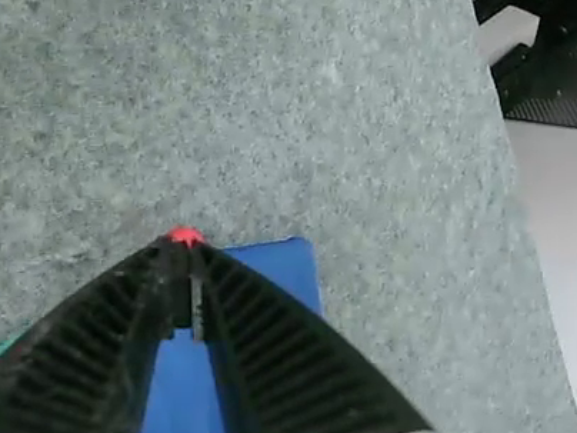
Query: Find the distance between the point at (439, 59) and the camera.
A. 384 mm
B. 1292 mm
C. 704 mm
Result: A
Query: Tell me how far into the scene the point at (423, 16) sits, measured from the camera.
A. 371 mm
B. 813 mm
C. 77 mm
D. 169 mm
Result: A
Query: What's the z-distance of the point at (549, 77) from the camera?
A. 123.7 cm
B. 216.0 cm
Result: A
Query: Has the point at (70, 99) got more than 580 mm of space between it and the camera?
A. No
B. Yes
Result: A
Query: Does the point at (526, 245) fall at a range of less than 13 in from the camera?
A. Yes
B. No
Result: B
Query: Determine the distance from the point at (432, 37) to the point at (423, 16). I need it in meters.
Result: 0.014 m
